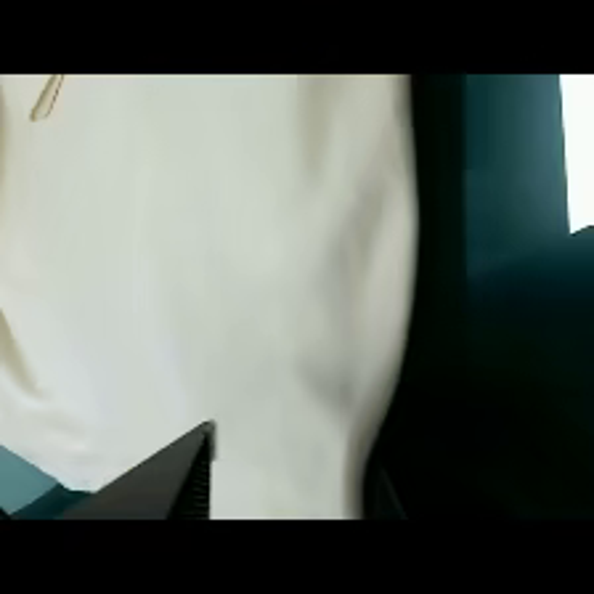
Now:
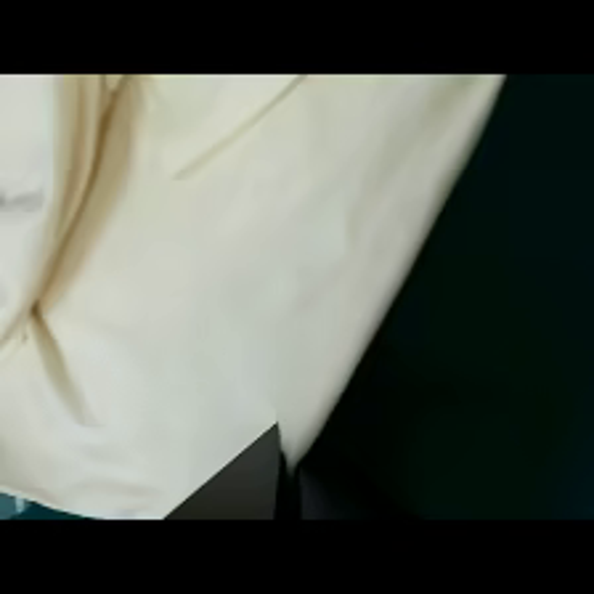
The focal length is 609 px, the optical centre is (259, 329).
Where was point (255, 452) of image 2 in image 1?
on the gripper
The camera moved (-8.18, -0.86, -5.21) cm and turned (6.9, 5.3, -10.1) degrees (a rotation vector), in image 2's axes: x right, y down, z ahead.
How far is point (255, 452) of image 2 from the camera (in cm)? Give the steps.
Match in image 1: it moves with the camera, so can't triangulate
Depth ~ 13.6 cm
